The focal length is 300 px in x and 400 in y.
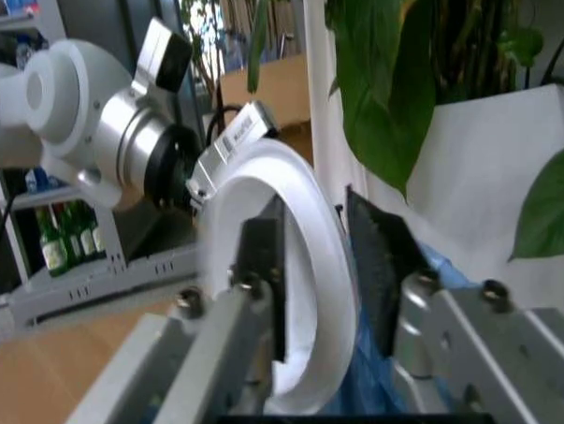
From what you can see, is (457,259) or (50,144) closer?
(50,144)

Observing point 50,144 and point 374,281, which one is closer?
point 374,281

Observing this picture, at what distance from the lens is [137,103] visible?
0.294 m

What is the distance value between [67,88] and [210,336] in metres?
0.307

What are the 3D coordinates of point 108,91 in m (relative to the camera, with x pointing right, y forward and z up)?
(-0.173, 0.302, 0.090)

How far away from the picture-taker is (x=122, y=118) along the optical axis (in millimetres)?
292

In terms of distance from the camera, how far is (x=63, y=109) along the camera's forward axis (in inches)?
11.33

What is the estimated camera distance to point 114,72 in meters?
0.308

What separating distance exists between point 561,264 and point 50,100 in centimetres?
60.9

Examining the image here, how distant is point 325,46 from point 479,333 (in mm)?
439

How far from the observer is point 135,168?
29.8 cm

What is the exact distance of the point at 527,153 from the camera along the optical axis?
0.340 metres

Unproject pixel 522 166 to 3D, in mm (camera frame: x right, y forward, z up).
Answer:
(280, 347, 40)

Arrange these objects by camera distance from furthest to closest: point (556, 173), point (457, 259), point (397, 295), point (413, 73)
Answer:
point (457, 259), point (413, 73), point (556, 173), point (397, 295)

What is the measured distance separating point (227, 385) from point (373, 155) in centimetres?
34.7

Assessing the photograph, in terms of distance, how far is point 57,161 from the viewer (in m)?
0.320

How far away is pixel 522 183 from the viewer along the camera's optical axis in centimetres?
35.4

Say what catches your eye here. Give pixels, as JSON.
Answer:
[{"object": "lid", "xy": [311, 265]}]
